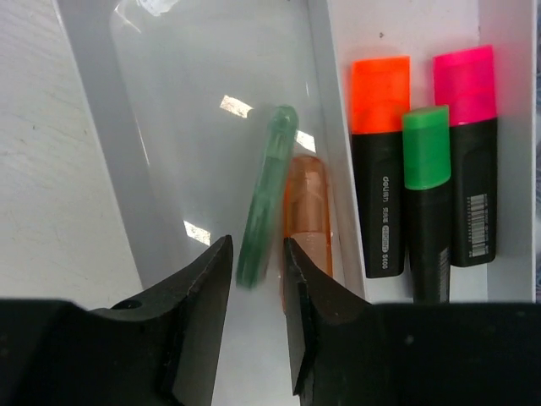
Compute the lateral displacement of the white tray located at (x=173, y=71) from the center of the fingertips. Report lengths in m. Round it.

left 0.04 m

If the hand keeps moving straight where it points, how far until the fingertips are level with the white tray located at (x=173, y=71), in m? Round it.

0.07 m

